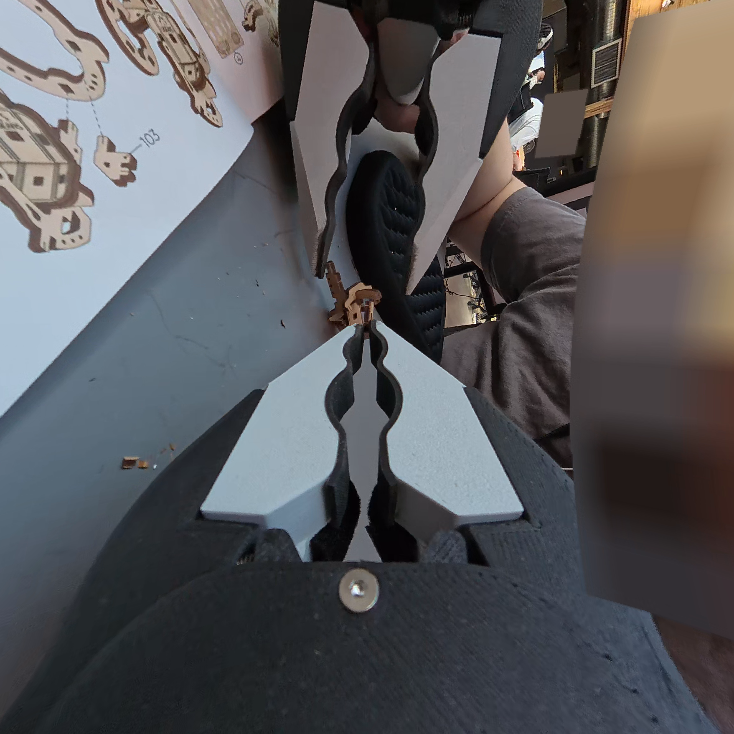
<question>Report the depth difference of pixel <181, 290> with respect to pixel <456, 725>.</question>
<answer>2.7 inches</answer>
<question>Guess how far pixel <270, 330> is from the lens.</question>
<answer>5.7 inches</answer>
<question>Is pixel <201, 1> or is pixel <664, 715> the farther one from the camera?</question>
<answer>pixel <201, 1></answer>
